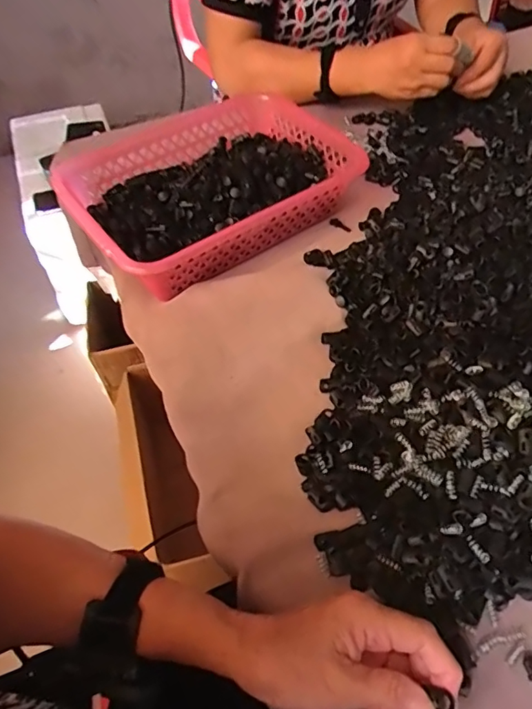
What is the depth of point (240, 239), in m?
0.549
